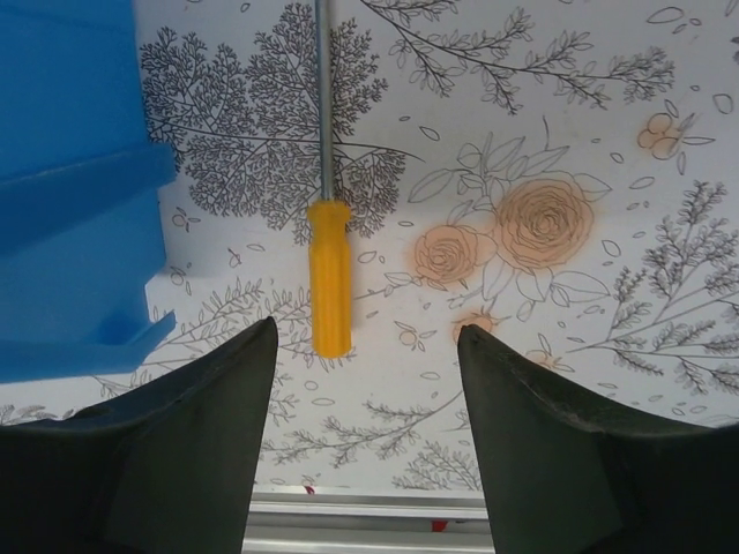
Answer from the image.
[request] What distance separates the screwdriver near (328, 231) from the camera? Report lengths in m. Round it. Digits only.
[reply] 0.18
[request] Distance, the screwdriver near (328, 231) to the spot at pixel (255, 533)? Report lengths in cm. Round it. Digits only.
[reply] 21
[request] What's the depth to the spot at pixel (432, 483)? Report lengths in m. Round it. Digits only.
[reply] 0.25
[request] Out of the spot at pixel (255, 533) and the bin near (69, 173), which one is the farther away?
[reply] spot at pixel (255, 533)
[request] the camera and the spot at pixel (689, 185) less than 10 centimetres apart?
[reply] No
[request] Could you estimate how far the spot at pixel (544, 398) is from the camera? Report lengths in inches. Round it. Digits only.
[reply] 3
